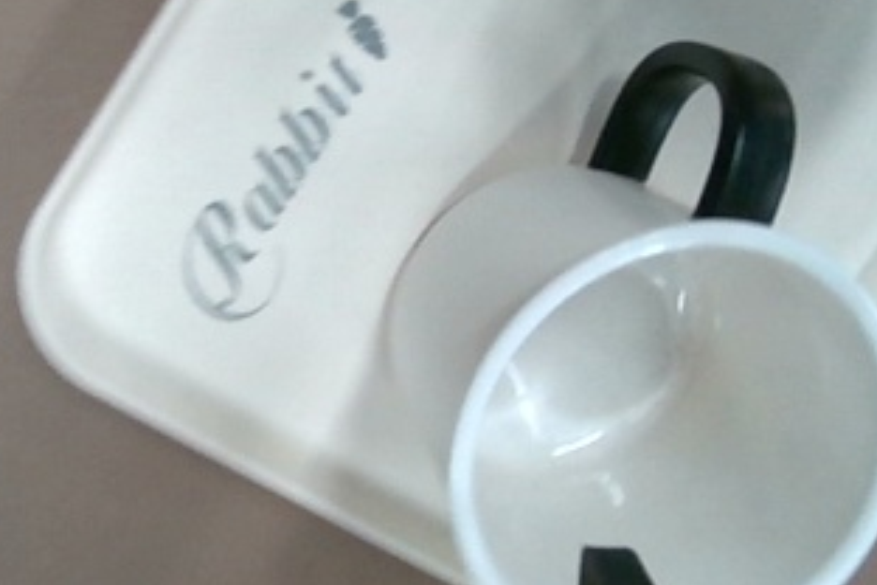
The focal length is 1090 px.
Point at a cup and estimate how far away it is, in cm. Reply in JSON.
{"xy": [633, 372], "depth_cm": 30.2}
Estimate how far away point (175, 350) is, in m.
0.283
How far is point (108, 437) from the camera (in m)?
0.289
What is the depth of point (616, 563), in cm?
14.3
